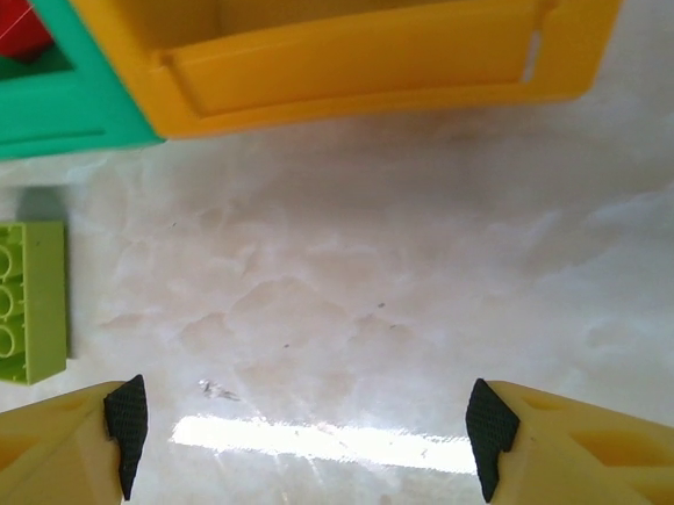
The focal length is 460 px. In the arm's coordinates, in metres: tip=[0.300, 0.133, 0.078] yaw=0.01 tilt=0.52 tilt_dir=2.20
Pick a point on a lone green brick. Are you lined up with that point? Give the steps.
Lone green brick: at (13, 296)
Going straight down, the gripper lands at: (366, 325)
Error right in the picture ≈ -0.134 m
Error up in the picture ≈ 0.006 m
Picture right, in the arm's axes = (cos(yaw), sin(yaw)) = (cos(0.01), sin(0.01)) = (1.000, 0.010)
Picture up, in the arm's axes = (-sin(yaw), cos(yaw)) = (-0.010, 1.000)
Move = error right × picture right + error up × picture up = -0.134 × (1.000, 0.010) + 0.006 × (-0.010, 1.000) = (-0.134, 0.005) m
New position = tip + move = (0.300, 0.133) + (-0.134, 0.005) = (0.166, 0.138) m
Length of the move = √((-0.134)² + 0.005²) = 0.134 m
Lined up (within 0.02 m)? 0.134 ≥ 0.02, so no
